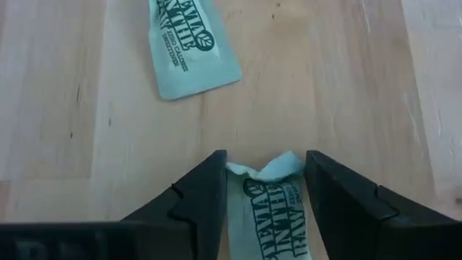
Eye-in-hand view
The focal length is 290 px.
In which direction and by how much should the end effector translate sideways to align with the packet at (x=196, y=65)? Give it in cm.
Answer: Left by 3.0 centimeters
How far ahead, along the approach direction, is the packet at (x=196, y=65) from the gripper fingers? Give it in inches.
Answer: Approximately 0.7 inches
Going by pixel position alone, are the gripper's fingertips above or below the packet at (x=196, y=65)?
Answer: Below
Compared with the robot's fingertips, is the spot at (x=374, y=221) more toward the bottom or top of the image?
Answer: Bottom
